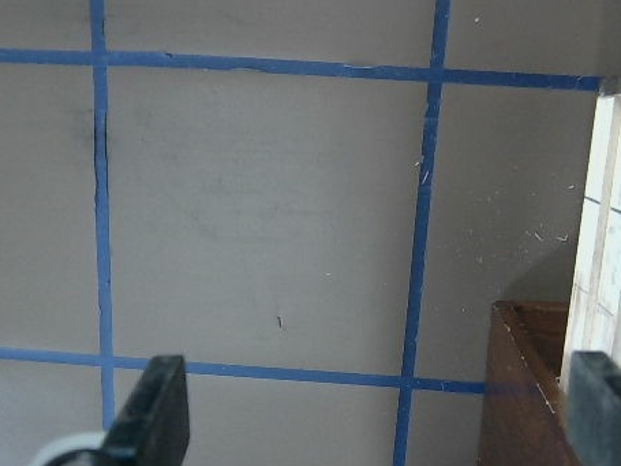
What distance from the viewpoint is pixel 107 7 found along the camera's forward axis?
443 mm

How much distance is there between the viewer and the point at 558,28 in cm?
42.4

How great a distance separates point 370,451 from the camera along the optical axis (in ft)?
1.71

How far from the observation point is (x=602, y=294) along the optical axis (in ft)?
1.02

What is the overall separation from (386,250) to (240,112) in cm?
14.7

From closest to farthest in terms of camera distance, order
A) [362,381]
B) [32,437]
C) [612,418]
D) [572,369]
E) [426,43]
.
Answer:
[612,418] → [572,369] → [426,43] → [362,381] → [32,437]

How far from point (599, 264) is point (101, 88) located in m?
0.35

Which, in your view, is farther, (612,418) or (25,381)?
(25,381)

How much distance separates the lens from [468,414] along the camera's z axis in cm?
50.6

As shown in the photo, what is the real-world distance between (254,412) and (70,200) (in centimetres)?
21.8

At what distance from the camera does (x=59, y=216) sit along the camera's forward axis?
487 millimetres

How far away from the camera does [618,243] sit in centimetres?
29.5

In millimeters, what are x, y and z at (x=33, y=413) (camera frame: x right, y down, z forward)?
(-226, 147, 535)

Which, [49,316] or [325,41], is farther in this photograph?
[49,316]

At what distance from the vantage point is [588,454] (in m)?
0.13

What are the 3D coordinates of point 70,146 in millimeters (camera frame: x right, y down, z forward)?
(-176, -63, 472)

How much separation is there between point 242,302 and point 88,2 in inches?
9.57

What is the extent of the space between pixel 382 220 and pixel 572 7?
0.20m

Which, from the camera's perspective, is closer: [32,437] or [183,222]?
[183,222]

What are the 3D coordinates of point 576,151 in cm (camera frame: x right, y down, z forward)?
(18.9, -5.8, 44.5)

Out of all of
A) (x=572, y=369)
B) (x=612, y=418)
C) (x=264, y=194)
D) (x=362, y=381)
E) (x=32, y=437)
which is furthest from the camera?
(x=32, y=437)

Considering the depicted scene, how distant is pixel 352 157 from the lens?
0.46 meters

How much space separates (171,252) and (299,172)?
11.6 centimetres
